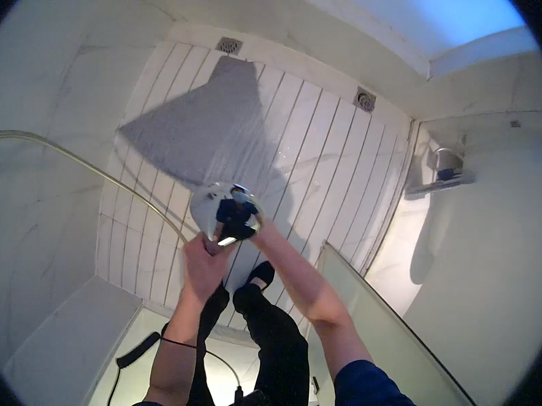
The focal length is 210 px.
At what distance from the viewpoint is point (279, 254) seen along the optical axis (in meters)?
0.328

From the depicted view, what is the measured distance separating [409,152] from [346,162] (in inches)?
14.55

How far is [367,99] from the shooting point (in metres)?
0.774

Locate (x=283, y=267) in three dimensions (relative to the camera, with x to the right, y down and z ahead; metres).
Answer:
(0.021, 0.104, 0.324)

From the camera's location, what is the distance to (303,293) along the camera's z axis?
0.312 metres

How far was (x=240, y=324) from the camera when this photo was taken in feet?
2.900

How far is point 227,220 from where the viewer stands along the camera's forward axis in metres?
0.310

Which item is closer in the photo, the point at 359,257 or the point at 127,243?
the point at 127,243

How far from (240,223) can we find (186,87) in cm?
65.4

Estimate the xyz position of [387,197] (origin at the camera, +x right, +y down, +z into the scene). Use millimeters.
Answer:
(532, -22, 845)

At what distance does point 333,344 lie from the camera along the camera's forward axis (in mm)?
254

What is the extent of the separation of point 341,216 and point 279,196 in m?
0.288

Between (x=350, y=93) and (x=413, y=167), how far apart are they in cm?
45.3

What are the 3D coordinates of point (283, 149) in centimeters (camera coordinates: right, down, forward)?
(4.7, -19.6, 74.7)

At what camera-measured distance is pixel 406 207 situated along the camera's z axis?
85.3 centimetres

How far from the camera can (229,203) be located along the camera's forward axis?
29.6 centimetres

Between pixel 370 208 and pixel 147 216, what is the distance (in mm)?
938

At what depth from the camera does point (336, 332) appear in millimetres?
259

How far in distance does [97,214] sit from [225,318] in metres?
0.775
